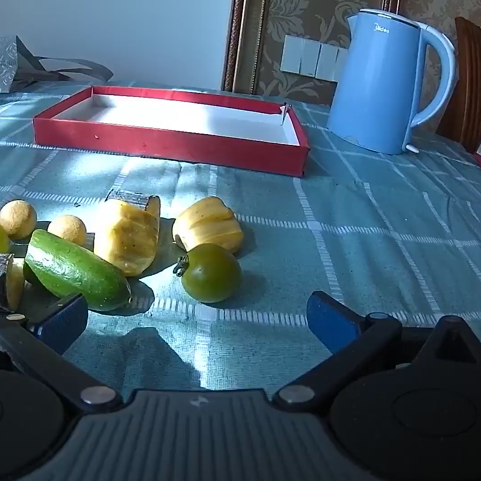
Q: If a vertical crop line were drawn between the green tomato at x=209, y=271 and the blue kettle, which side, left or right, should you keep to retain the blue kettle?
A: right
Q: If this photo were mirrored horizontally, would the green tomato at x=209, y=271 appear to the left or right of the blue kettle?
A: right
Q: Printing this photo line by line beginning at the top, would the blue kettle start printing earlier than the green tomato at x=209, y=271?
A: yes
